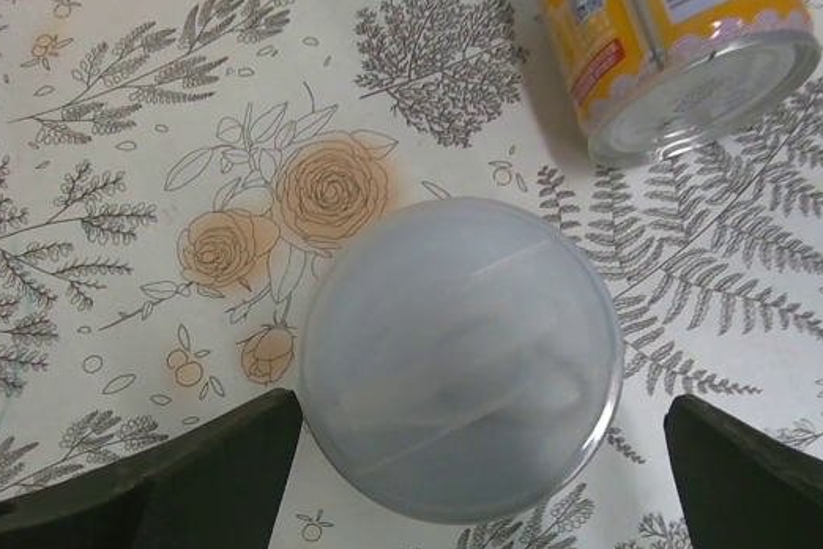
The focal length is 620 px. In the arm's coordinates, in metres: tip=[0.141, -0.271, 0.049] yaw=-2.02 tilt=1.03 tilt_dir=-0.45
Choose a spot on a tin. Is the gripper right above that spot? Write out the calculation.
Tin: pixel (681, 43)
Going straight down, the gripper lands at: (476, 411)
Offset right in the picture ≈ 0.048 m
Offset up in the picture ≈ 0.085 m
Picture right, in the arm's axes = (cos(yaw), sin(yaw)) = (cos(-2.02), sin(-2.02)) = (-0.434, -0.901)
Picture up, in the arm's axes = (-sin(yaw), cos(yaw)) = (0.901, -0.434)
Move = offset right × picture right + offset up × picture up = 0.048 × (-0.434, -0.901) + 0.085 × (0.901, -0.434) = (0.056, -0.080) m
Target = tip + move = (0.141, -0.271) + (0.056, -0.080) = (0.197, -0.351) m
Distance to move = √(0.056² + (-0.080)²) = 0.098 m
Lined up (within 0.02 m)? 0.098 ≥ 0.02, so no
